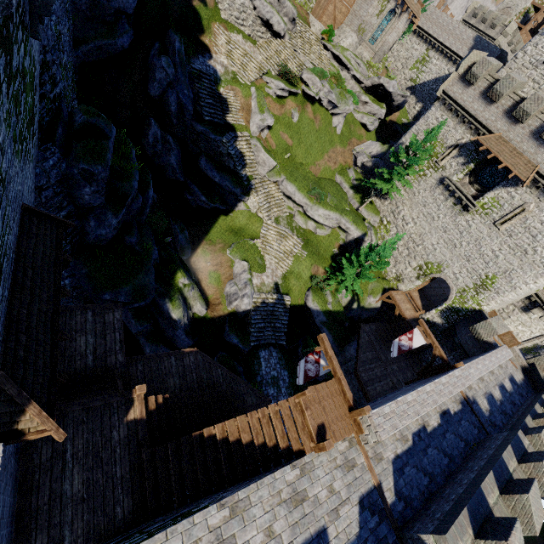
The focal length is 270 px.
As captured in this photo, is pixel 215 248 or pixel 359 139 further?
pixel 359 139

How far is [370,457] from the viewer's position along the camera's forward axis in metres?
10.3

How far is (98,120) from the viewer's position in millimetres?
12008

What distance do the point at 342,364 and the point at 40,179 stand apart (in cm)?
2318

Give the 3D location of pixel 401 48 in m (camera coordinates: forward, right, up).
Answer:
(44.72, 21.31, 36.82)

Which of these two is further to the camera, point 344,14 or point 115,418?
point 344,14

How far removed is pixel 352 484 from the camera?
9273 mm

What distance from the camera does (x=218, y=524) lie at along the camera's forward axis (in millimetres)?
6750

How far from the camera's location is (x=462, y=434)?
14.2 meters

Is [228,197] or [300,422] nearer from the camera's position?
[300,422]

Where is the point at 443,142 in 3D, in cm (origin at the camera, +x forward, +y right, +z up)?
(2712, 1708, 1293)

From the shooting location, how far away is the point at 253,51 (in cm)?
2700

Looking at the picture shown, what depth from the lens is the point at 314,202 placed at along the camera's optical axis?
27.1 m

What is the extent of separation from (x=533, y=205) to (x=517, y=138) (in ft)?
18.7

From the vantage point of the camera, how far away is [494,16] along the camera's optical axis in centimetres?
5088

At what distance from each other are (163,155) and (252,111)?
9359 mm

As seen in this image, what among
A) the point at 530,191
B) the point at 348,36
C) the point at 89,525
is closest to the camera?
the point at 89,525

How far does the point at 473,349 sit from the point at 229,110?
97.0ft

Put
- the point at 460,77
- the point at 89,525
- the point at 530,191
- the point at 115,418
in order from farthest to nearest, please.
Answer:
the point at 460,77
the point at 530,191
the point at 115,418
the point at 89,525

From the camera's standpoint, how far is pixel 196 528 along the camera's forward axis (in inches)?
255

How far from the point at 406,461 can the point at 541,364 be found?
2168cm

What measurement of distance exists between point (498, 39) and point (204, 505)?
7827cm

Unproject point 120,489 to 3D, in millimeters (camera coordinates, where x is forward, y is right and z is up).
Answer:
(8211, -4580, -6556)
